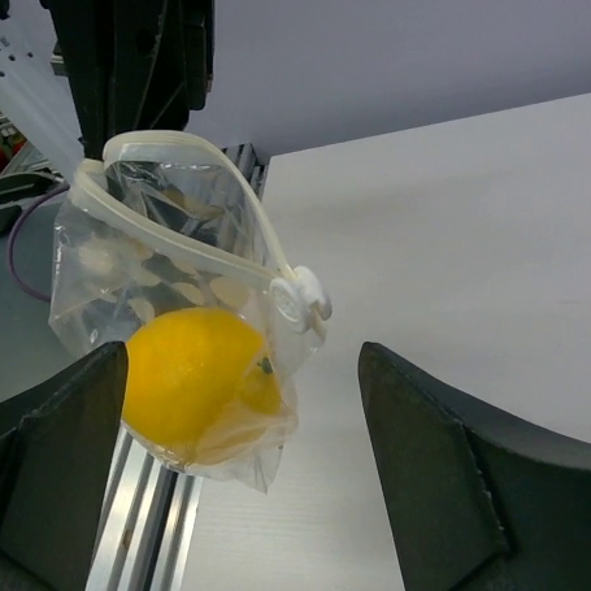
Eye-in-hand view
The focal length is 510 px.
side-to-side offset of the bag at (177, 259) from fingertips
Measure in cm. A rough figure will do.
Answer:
Probably 2 centimeters to the left.
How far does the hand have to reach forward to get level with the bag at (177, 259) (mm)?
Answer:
Approx. 35 millimeters.
